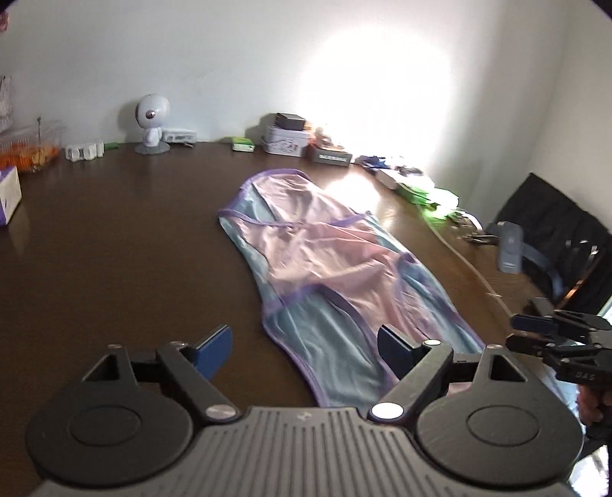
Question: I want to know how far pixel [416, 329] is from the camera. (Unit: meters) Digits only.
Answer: 0.298

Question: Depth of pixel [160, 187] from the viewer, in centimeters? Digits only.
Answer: 42.8

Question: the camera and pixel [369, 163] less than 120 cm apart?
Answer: Yes

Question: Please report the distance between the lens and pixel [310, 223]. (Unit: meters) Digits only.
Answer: 0.427

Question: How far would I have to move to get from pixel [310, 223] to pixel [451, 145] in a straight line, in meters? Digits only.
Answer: 0.763

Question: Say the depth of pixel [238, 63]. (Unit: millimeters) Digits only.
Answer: 558

